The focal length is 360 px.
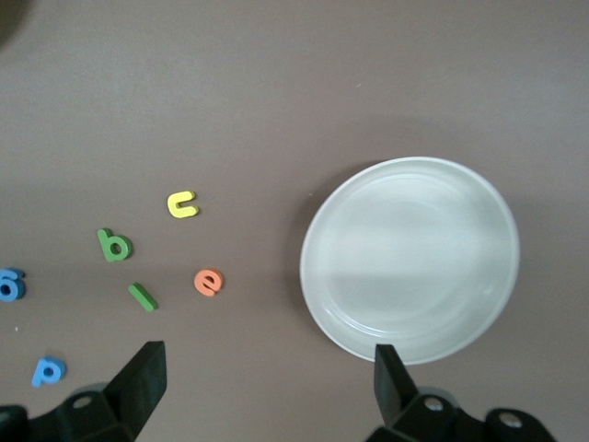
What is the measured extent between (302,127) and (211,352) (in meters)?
0.244

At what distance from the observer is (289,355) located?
14.54 inches

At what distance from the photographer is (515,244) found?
319 mm

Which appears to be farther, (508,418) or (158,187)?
(158,187)

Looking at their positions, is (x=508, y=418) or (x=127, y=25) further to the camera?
(x=127, y=25)

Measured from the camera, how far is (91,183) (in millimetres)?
330

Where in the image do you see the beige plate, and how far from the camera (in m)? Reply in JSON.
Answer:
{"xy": [409, 259], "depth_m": 0.342}

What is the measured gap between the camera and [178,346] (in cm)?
36.6

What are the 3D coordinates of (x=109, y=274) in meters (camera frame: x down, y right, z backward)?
(0.052, -0.185, -0.349)

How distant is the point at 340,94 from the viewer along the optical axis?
12.38 inches

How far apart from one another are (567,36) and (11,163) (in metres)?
0.509

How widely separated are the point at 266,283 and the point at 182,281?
83mm

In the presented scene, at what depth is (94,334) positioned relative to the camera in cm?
36.3

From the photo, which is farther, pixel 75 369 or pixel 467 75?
pixel 75 369

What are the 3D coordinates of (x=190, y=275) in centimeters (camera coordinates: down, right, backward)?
(5.2, -10.5, -35.0)

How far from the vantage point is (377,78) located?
1.023 ft

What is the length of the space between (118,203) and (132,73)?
0.118m

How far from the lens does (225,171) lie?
0.329 metres
